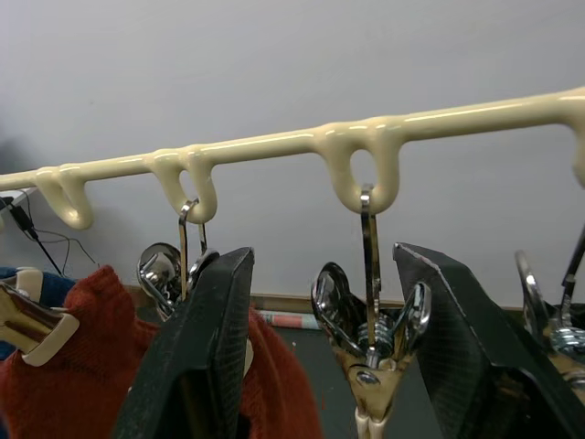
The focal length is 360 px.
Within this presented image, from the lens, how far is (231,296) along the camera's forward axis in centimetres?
7.5

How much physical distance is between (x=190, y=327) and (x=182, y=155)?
0.200 feet

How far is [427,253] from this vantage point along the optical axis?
87mm

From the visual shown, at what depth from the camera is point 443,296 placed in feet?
0.242

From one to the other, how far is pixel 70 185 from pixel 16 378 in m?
0.071

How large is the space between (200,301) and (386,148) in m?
0.057

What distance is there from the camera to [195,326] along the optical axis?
0.066 meters

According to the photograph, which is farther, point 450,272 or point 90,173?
point 90,173

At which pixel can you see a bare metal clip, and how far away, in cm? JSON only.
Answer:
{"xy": [367, 334], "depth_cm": 9.3}

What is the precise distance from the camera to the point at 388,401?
97 mm

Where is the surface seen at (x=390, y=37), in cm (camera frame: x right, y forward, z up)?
(19.3, 69.6, 35.4)

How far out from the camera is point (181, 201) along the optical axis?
4.89 inches

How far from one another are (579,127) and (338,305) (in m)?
0.069

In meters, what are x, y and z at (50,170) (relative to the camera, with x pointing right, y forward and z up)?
(-0.084, 0.123, 0.017)

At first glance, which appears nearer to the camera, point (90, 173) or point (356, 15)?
point (90, 173)

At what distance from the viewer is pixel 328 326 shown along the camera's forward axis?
93 mm

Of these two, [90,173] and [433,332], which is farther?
[90,173]

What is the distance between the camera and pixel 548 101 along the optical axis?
78 mm
